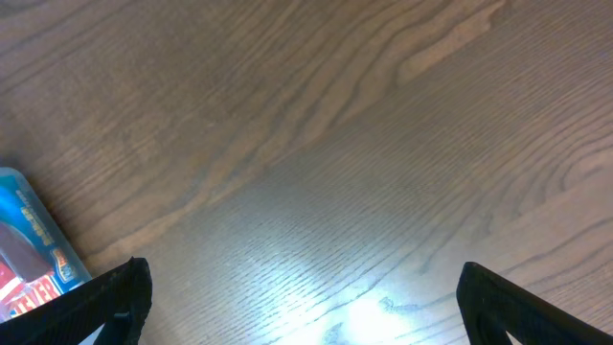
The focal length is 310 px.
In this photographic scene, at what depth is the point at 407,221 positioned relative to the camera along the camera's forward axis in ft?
1.032

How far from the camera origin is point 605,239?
318 millimetres

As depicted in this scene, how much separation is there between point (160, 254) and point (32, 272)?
0.102m

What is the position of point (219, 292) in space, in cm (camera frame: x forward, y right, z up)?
(32.5, -8.8, -12.7)

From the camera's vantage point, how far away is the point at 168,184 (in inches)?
12.12

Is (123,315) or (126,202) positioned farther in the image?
(126,202)

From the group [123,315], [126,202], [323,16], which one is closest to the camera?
[123,315]

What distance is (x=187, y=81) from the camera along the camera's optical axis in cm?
29.4

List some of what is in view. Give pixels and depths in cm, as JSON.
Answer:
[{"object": "blue pack", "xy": [29, 241], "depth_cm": 27.9}]

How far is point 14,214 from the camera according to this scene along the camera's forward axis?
0.915ft

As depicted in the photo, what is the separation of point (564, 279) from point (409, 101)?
0.252m

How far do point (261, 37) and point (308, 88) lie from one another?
6.4 centimetres

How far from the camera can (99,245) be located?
31.7 centimetres

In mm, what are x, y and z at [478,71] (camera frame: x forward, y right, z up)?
(294, 166, 95)

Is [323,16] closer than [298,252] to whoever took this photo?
Yes

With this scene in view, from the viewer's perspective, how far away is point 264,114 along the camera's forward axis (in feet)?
0.980

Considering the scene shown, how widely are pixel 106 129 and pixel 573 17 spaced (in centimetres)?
45.4

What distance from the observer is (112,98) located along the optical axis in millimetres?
296
